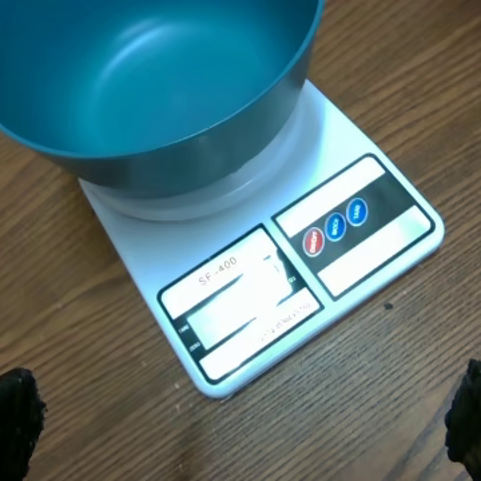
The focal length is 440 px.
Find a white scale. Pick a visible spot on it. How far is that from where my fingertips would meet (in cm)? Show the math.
Where the fingertips would meet: pixel (249, 395), depth ≈ 9.5 cm
White scale: pixel (257, 254), depth ≈ 22.8 cm
Ahead = object depth − fingertip depth = 22.8 − 9.5 = 13.3 cm
Right of the fingertips ≈ 0.3 cm
Down from the fingertips ≈ -2.7 cm
Distance = √(ahead² + right² + down²) = √(13.3² + 0.3² + (-2.7)²) = 13.6 cm
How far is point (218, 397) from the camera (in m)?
0.210
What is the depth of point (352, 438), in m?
0.205
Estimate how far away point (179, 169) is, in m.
0.181
